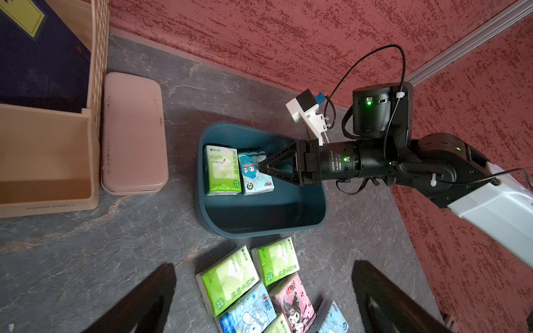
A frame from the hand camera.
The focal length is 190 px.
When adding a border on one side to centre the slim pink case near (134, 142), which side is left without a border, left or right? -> right
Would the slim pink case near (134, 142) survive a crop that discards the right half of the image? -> yes
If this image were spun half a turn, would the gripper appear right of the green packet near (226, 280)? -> no
